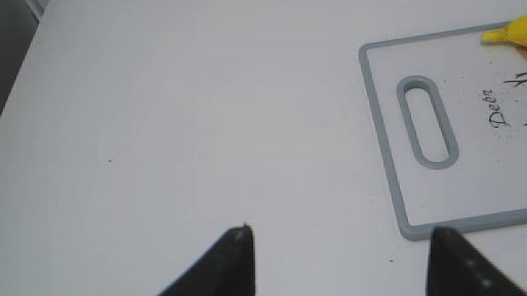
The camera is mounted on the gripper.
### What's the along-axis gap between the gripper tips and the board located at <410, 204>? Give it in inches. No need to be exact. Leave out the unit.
11

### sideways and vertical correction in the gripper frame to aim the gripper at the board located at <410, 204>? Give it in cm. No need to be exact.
6 right, 13 down

